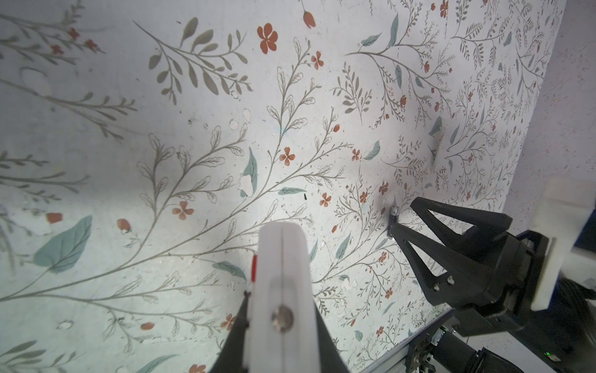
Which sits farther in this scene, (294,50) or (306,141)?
(306,141)

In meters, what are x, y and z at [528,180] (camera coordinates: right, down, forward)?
(0.642, -0.010, 0.540)

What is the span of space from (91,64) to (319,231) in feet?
0.651

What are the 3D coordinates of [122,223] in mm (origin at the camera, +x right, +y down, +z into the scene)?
(-94, 22, 124)

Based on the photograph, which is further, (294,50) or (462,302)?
(462,302)

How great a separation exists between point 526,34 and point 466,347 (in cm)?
55.4

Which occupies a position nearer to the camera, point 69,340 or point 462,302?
point 69,340

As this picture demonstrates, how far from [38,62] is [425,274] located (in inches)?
12.48

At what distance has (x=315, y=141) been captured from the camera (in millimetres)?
185

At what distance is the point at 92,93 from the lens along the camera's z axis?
0.106 metres

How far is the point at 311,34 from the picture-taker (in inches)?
6.33

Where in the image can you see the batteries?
[393, 219]

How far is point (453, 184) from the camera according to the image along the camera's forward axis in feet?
1.161

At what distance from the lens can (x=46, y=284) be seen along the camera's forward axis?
11.3cm

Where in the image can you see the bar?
(283,258)

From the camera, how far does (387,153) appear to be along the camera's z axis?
0.242 metres

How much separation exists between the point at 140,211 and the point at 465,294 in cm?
25.5

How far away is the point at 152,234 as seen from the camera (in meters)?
0.134

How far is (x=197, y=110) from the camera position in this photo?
13.2 centimetres
